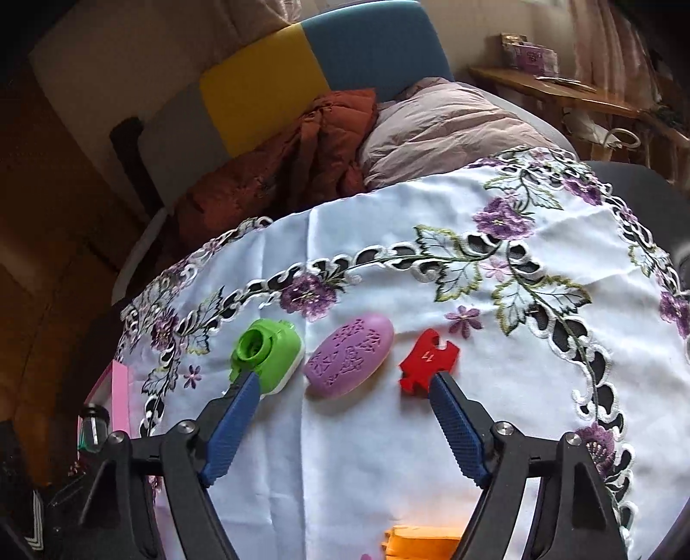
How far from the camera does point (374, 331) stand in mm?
184

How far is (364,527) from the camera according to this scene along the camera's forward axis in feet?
0.411

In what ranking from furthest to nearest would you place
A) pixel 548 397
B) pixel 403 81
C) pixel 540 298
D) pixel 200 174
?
pixel 200 174 → pixel 403 81 → pixel 540 298 → pixel 548 397

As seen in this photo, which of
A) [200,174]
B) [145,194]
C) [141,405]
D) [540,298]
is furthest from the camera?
[145,194]

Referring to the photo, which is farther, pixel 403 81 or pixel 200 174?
pixel 200 174

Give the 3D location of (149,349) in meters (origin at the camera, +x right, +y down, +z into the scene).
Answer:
(-0.275, 0.068, 0.300)

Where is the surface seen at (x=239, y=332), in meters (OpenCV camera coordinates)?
(-0.106, 0.032, 0.256)

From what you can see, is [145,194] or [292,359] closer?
[292,359]

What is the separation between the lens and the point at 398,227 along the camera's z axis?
267mm

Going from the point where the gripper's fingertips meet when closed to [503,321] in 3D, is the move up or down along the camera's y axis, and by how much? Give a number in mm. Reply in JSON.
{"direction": "up", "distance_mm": 22}

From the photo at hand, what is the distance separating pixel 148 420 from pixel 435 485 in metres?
0.313

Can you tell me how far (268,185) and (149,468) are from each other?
0.566 m

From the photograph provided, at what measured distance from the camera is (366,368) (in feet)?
0.582

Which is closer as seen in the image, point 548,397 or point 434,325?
point 548,397

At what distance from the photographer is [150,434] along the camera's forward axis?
0.732 feet

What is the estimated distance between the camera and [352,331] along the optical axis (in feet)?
0.615

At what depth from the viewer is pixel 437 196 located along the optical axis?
0.273 meters

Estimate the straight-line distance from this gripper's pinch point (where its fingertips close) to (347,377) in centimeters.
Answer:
4.9

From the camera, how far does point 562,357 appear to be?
14.1 cm

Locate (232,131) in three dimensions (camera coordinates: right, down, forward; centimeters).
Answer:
(-35.3, -54.0, 66.2)

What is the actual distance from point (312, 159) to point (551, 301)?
19.27 inches

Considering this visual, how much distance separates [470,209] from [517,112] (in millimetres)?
419

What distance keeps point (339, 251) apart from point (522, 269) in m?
0.181

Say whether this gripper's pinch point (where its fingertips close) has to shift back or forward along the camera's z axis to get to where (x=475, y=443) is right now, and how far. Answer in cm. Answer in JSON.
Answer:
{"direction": "back", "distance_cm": 6.3}

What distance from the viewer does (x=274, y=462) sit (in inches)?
6.71

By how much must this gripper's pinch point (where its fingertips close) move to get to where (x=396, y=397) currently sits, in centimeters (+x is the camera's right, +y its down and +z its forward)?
(3.6, 3.1, 4.7)

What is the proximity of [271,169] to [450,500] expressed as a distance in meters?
0.618
